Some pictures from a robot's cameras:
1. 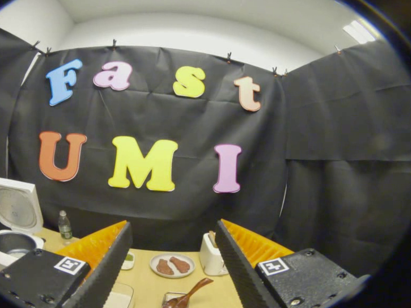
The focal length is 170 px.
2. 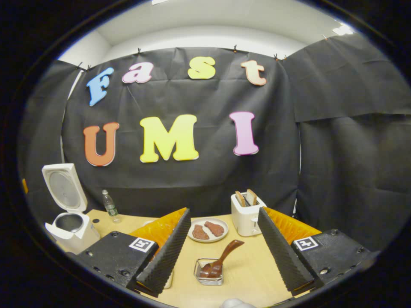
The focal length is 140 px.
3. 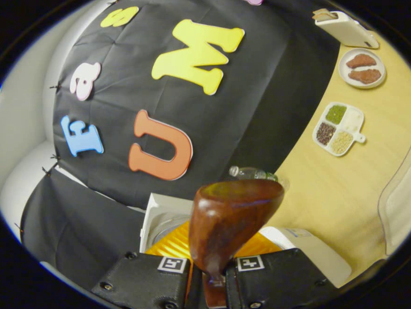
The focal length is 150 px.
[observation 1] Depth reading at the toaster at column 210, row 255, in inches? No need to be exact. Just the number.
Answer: 22
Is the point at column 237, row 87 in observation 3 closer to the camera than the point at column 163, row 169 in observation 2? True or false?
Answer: True.
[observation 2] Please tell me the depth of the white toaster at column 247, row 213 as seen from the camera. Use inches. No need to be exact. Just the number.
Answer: 17
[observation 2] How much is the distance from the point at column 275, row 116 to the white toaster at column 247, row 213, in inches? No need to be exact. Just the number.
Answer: 30
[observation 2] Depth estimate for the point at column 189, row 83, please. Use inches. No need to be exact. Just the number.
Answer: 32
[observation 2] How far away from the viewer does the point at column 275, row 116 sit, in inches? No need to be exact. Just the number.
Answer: 33
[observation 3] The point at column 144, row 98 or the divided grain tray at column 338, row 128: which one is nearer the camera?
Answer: divided grain tray at column 338, row 128
